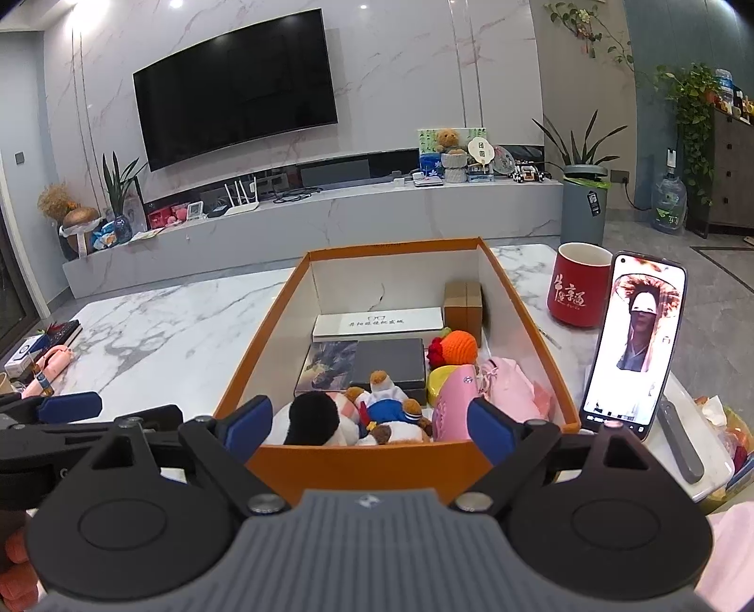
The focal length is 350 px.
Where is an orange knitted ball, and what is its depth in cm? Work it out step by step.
Location: (459, 345)
Edge pixels: (442, 349), (476, 346)
Apparent size = √((476 - 442)² + (349 - 346)²) = 34 px
Physical size ≈ 3.7 cm
Distance from the camera = focal length × physical size / apparent size = 350 × 3.7 / 34 = 38.1 cm
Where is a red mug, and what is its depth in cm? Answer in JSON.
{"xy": [579, 285], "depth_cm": 38.0}
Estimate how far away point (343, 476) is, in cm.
18.9
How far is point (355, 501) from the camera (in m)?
0.057
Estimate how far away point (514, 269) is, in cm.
58.4
